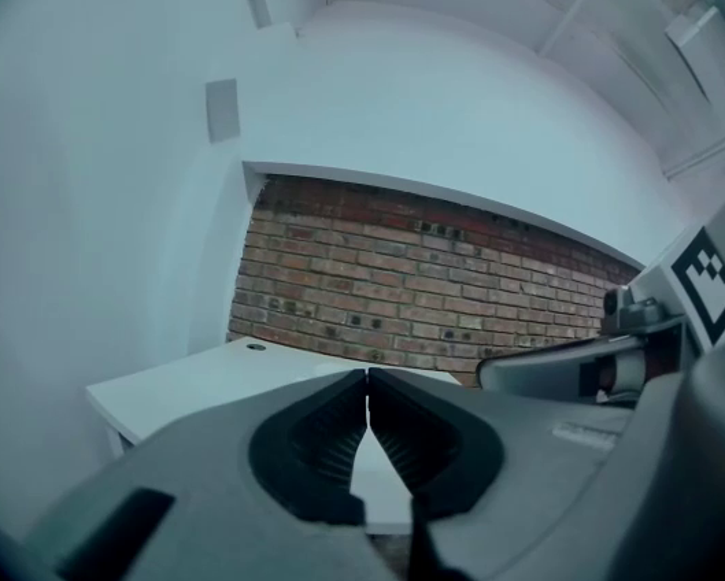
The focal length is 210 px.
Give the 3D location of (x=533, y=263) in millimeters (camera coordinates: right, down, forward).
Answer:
(790, -110, 795)

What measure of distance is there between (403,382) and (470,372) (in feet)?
2.731

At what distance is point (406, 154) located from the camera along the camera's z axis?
0.636 m

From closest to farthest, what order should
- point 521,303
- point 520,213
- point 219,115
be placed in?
point 219,115
point 520,213
point 521,303

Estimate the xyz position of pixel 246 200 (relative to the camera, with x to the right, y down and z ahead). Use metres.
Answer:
(-0.467, -0.354, 0.714)

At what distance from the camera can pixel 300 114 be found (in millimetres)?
627

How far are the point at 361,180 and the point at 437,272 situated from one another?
0.456m

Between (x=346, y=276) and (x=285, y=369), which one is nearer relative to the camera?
(x=285, y=369)

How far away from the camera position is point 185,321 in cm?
54.7

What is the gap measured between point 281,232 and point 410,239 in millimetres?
510

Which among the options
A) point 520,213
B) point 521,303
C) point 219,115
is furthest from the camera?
point 521,303

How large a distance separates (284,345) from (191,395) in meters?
0.450

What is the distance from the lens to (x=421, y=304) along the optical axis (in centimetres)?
77.0

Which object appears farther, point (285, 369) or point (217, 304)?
point (217, 304)

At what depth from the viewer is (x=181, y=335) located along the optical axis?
1.782 ft

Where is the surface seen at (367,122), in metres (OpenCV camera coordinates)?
(0.023, -0.627, 0.634)

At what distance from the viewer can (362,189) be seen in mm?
782

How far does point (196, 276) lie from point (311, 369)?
472mm

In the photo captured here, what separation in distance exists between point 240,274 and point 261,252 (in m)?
0.122

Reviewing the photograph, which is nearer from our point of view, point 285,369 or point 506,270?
point 285,369

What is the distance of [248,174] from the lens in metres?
0.682

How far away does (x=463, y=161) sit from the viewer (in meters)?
0.638

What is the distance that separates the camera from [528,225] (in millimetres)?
800
